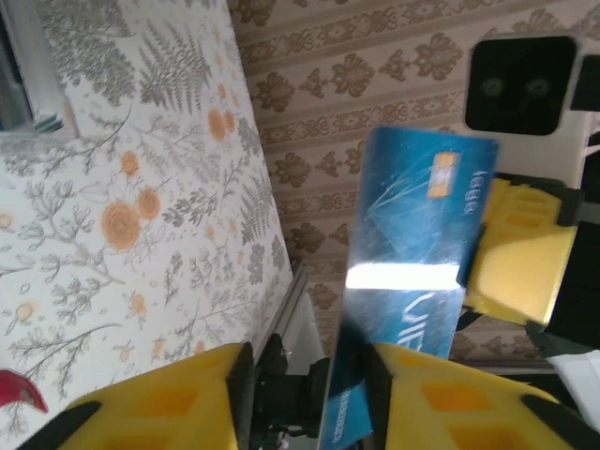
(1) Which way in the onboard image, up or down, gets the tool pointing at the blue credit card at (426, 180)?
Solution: up
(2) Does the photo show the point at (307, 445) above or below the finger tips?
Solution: below
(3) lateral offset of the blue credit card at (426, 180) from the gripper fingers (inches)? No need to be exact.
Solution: right: 1
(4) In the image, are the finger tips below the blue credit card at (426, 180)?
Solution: yes
